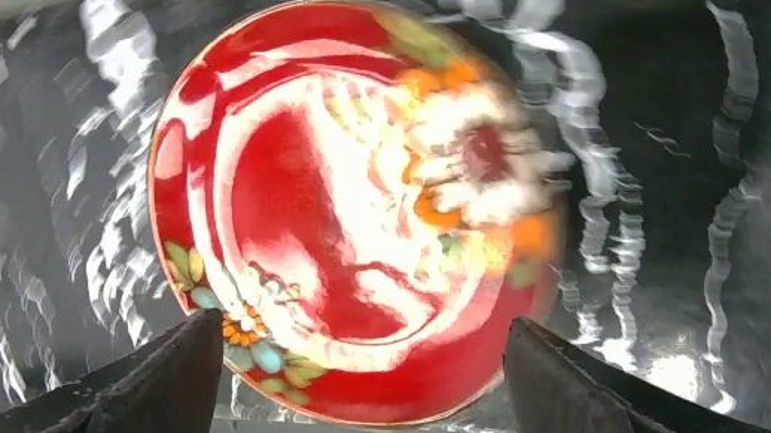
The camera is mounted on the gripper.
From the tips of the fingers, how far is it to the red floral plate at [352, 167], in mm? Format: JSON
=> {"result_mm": 76}
